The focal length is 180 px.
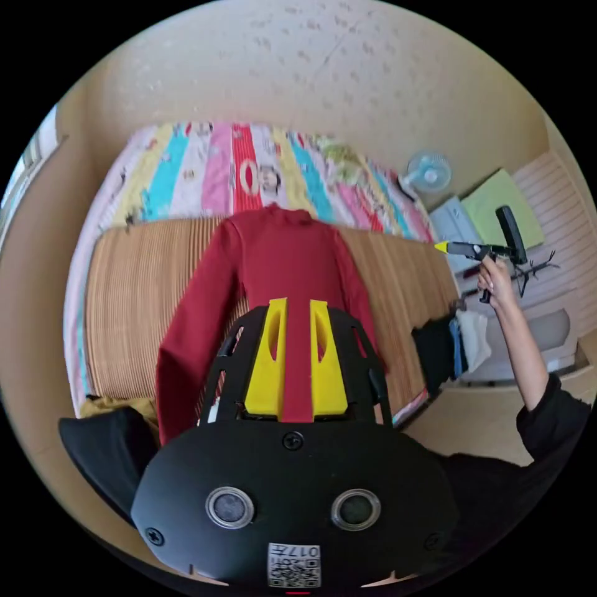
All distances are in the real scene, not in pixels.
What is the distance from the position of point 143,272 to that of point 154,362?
22.2cm

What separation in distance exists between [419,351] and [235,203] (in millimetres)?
870

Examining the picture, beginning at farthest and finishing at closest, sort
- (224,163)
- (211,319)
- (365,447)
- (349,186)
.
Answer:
(349,186) → (224,163) → (211,319) → (365,447)

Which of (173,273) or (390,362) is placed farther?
(390,362)

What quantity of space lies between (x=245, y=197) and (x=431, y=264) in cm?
102.4

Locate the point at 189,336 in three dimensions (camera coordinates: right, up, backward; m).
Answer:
(-0.220, -0.063, -0.308)

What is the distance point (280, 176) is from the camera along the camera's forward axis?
58.1 cm

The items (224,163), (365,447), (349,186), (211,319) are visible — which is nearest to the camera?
(365,447)

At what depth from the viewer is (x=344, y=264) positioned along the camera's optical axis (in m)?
0.53

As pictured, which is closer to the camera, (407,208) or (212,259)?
(212,259)

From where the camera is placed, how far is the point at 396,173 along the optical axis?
1076mm

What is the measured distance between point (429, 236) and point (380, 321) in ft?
2.90

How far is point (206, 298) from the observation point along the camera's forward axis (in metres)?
0.34

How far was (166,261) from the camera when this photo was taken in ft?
1.19

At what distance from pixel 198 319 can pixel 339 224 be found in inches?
22.91

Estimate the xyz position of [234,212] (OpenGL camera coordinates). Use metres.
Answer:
(-0.199, 0.277, -0.472)

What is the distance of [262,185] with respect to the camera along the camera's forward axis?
0.54 meters

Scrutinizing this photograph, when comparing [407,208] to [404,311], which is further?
[407,208]

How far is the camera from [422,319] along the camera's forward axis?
691 millimetres

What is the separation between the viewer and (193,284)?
34.1 centimetres

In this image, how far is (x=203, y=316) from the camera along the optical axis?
1.084ft

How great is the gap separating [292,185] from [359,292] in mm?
482

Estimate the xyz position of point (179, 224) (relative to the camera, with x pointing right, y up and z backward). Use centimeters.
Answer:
(-34.0, 22.4, -39.6)
